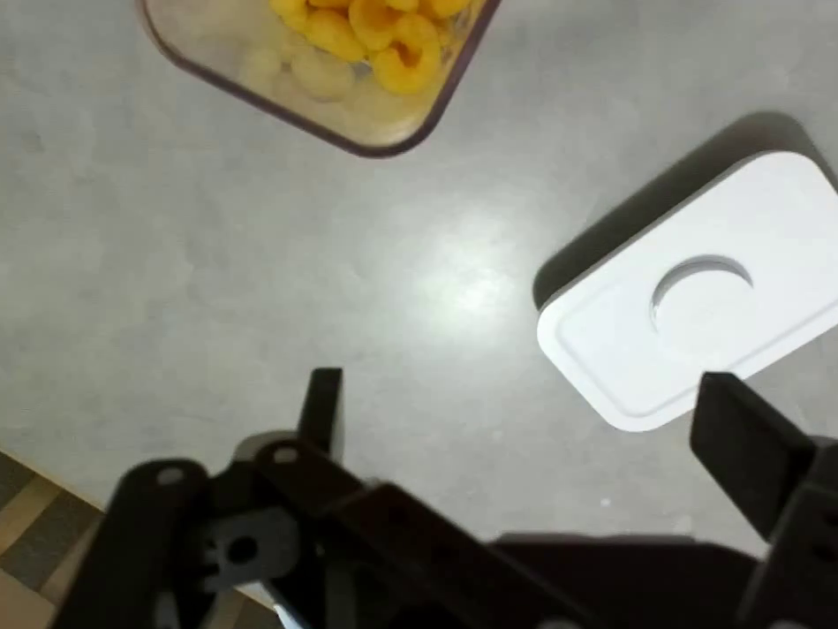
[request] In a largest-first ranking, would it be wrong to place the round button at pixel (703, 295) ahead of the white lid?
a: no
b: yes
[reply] b
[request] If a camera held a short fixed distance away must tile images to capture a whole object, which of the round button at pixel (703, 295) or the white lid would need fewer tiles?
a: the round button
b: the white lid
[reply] a
